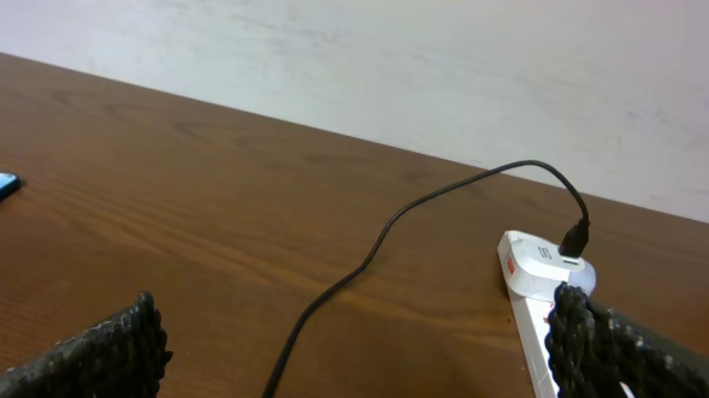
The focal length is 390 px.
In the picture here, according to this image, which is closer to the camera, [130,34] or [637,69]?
[637,69]

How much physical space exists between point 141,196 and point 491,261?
0.369 m

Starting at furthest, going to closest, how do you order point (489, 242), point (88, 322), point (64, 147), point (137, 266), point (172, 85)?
1. point (172, 85)
2. point (64, 147)
3. point (489, 242)
4. point (137, 266)
5. point (88, 322)

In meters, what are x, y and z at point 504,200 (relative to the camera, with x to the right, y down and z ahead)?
(0.200, 0.001, 0.521)

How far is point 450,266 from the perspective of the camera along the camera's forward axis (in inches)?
15.24

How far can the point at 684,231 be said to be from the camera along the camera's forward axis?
54.6cm

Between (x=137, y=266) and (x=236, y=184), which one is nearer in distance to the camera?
(x=137, y=266)

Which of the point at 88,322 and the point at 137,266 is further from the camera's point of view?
the point at 137,266

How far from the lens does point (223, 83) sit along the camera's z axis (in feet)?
2.024

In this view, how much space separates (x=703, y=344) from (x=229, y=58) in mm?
660

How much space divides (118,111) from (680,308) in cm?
73.4

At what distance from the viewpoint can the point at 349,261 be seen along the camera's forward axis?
0.369 meters

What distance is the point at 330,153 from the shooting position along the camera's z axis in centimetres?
55.9

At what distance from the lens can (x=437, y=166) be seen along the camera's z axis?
0.577m

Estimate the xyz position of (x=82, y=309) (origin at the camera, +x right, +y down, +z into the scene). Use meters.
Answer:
(-0.196, 0.080, 0.277)

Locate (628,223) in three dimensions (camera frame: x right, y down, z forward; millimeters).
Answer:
(377, 33, 538)

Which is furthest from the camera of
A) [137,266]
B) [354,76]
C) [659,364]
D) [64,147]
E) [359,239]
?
[354,76]

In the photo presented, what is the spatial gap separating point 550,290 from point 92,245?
39.0 cm

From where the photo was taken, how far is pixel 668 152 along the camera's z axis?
0.562 metres

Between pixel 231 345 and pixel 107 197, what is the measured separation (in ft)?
0.749

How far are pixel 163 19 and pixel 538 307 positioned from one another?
628mm

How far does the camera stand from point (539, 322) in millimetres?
313

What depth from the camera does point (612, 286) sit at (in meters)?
0.403
